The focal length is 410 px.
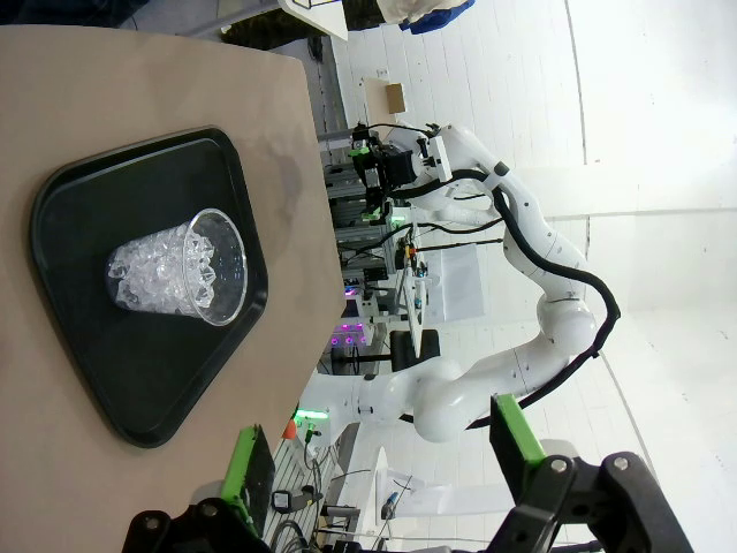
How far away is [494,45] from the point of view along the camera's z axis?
9.967 feet

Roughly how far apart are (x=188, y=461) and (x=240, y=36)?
5.950ft

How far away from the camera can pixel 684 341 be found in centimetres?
298.9

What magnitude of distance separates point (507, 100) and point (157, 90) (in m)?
3.507

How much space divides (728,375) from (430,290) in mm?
2582

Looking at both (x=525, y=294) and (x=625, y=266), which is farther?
(x=525, y=294)

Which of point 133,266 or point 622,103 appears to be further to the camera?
point 622,103

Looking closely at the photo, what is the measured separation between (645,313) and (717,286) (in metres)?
0.936

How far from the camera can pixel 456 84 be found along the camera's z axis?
325.6 cm

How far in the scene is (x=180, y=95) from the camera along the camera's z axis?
0.402 m

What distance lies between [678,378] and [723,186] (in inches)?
75.85

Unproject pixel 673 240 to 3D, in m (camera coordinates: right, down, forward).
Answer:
(2.792, -0.575, 3.216)

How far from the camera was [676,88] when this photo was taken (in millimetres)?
2632

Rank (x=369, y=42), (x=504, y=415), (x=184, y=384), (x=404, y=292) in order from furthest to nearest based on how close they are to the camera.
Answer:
(x=369, y=42) → (x=404, y=292) → (x=184, y=384) → (x=504, y=415)

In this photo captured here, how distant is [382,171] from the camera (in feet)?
2.212

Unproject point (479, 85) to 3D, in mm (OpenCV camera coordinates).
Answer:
(880, -1876, 3216)

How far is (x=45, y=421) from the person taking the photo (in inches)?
9.10

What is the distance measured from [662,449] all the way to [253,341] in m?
2.764

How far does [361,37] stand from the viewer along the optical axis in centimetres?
320.8

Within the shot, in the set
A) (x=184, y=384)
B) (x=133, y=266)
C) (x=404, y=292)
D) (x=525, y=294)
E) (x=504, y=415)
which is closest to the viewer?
(x=504, y=415)

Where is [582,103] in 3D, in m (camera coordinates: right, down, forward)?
(1.747, -1.698, 2.987)

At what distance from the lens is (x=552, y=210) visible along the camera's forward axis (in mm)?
3460

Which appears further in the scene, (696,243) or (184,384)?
(696,243)
